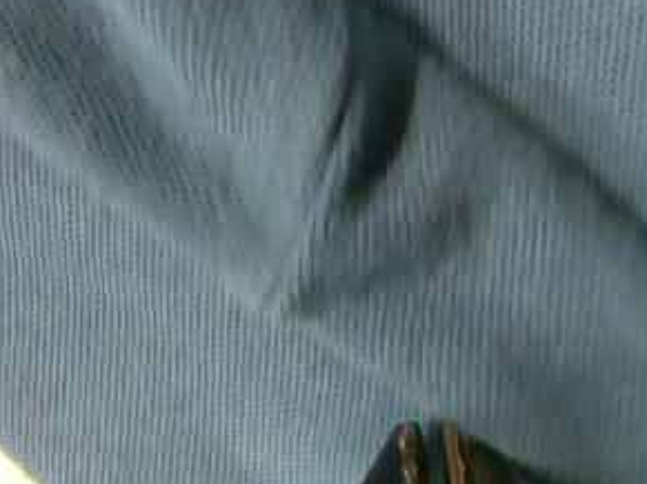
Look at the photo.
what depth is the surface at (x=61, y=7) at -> 96 mm
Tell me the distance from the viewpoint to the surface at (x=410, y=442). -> 85 mm
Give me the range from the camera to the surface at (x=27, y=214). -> 111 mm
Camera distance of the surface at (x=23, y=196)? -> 111 mm
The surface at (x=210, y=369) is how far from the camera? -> 108 mm
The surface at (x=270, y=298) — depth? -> 98 mm
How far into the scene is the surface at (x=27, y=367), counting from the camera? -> 118 mm
